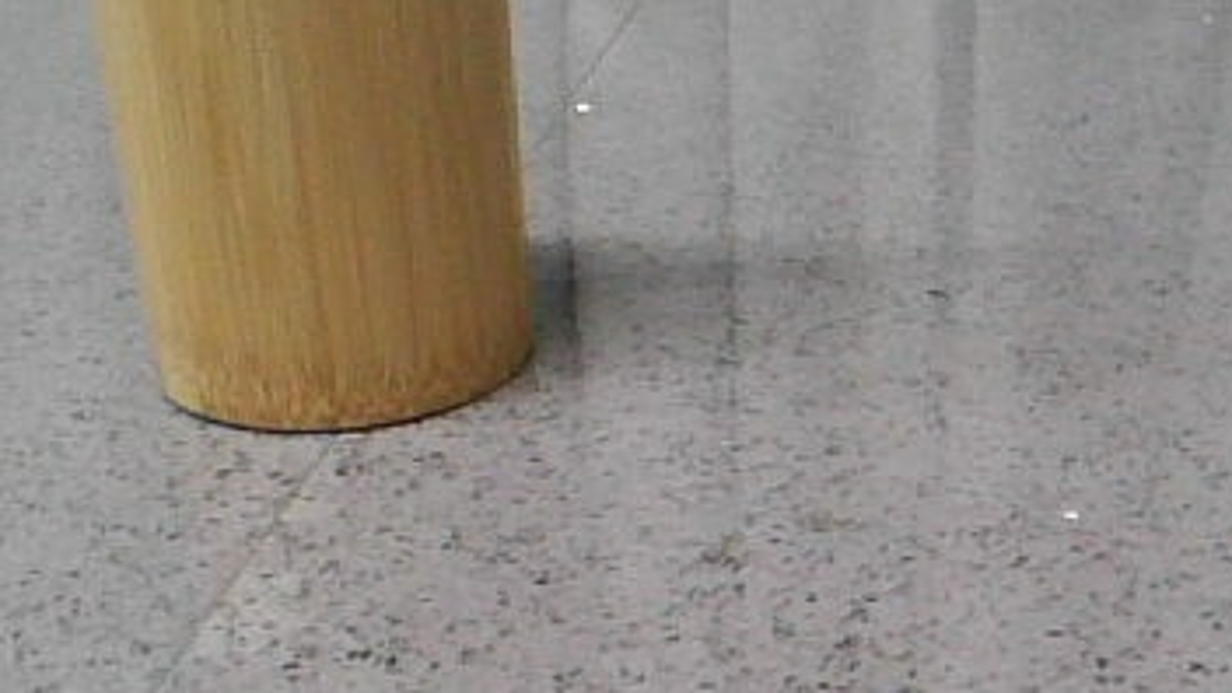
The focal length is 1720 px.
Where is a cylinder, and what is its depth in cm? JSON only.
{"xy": [313, 64], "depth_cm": 32.1}
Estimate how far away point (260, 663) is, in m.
0.281
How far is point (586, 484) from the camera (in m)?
0.335
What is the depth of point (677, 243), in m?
0.459
